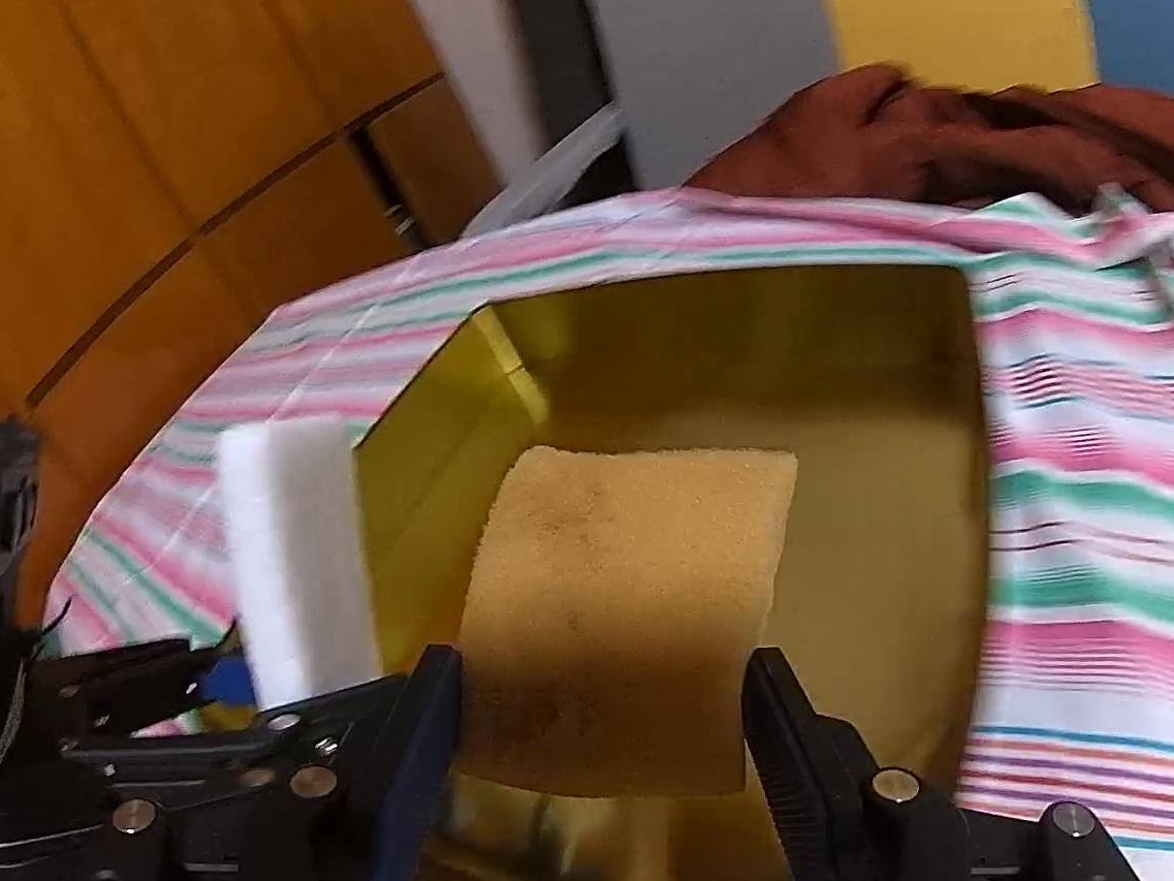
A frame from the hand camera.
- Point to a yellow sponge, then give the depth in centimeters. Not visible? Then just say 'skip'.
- (632, 616), 11.4 cm
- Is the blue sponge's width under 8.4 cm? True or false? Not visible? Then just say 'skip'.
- skip
